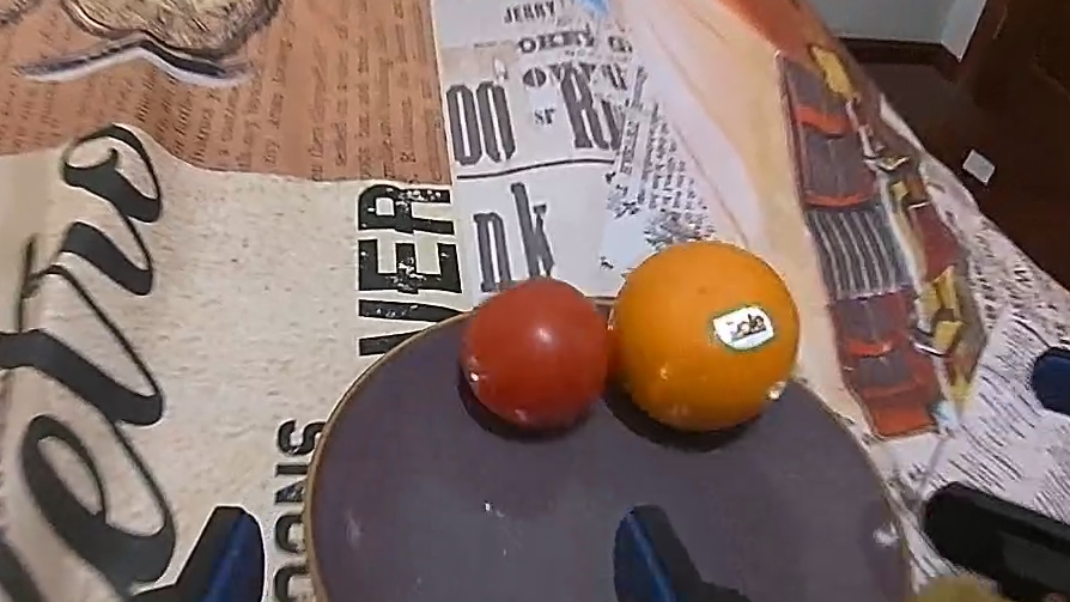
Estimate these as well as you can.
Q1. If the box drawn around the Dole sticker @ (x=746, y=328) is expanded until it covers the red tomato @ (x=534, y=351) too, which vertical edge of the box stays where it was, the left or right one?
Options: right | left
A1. right

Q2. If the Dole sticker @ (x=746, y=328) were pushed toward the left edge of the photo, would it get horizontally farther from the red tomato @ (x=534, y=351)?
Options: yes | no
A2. no

